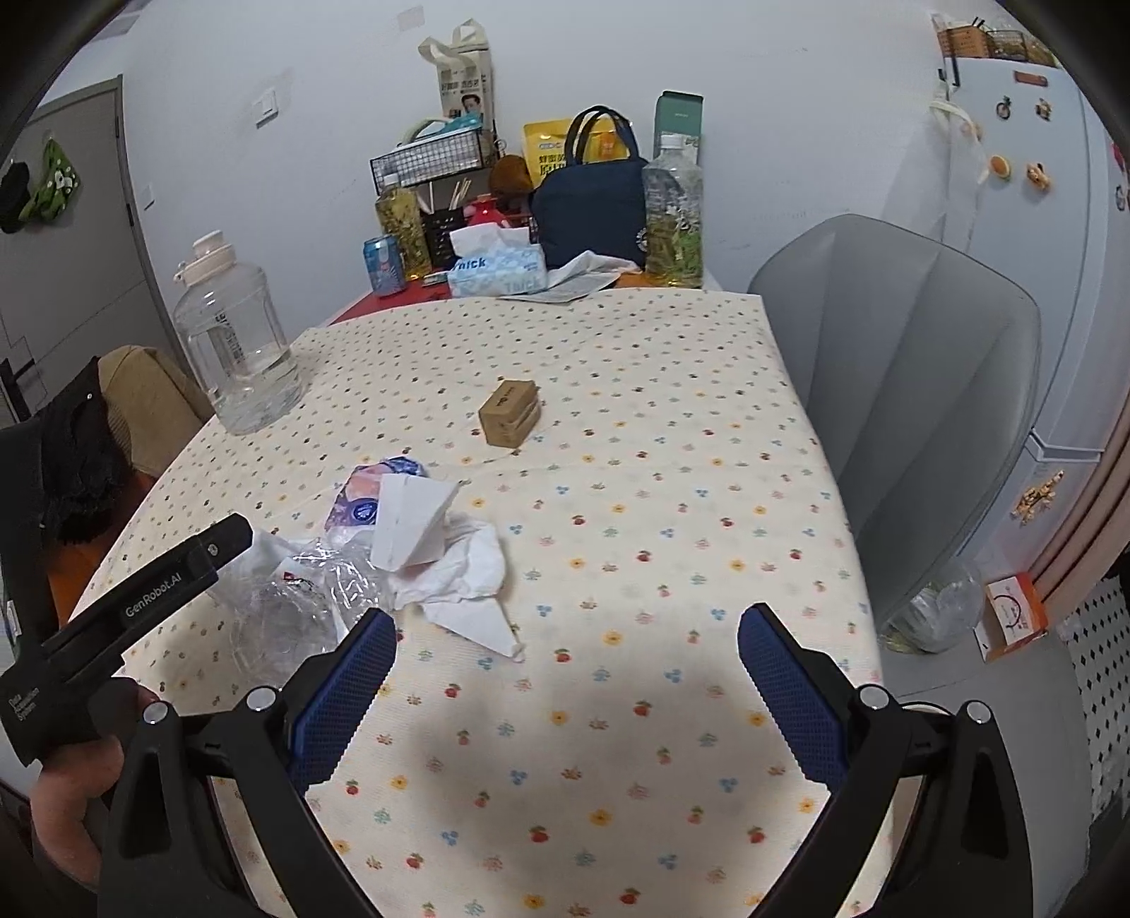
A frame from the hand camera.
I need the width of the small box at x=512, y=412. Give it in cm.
3.9 centimeters
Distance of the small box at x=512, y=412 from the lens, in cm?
30.3 centimeters
